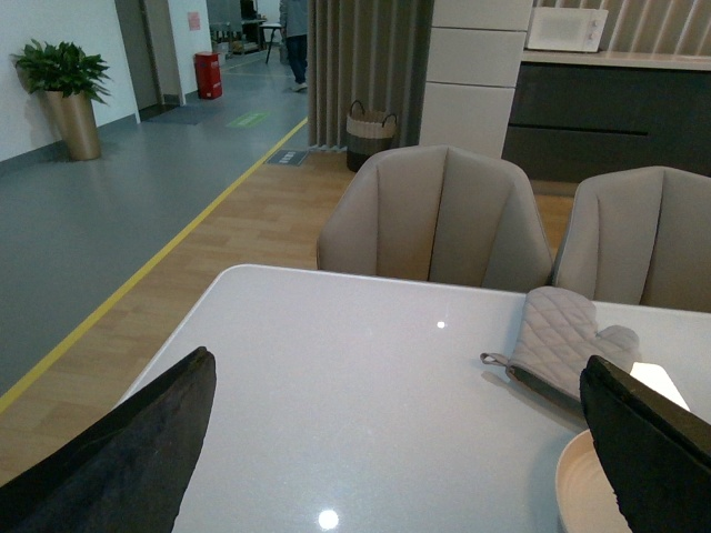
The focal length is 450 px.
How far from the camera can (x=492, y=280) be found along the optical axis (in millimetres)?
912

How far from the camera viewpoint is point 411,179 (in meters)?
0.931

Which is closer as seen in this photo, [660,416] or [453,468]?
[660,416]

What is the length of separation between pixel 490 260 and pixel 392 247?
0.208 meters

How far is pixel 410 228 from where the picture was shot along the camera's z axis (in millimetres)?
964

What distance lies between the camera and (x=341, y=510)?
17.09 inches

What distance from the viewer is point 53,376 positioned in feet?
5.175

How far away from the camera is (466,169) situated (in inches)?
35.81

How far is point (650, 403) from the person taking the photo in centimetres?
8.1

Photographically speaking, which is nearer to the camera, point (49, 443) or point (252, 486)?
point (252, 486)

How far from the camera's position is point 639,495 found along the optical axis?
0.082 meters

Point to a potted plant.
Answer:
(67, 84)

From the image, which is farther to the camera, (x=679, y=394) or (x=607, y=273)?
(x=607, y=273)

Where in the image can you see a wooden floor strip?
(222, 234)

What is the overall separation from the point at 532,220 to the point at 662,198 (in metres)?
0.260

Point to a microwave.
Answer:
(567, 27)

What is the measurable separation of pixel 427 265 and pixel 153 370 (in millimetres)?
611

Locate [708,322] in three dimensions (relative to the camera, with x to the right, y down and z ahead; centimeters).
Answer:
(57.3, 8.1, 71.3)

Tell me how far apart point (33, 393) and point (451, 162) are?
157.1cm

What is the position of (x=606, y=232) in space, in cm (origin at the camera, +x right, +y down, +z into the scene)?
(48.4, -7.7, 84.9)

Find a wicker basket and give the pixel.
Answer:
(371, 134)
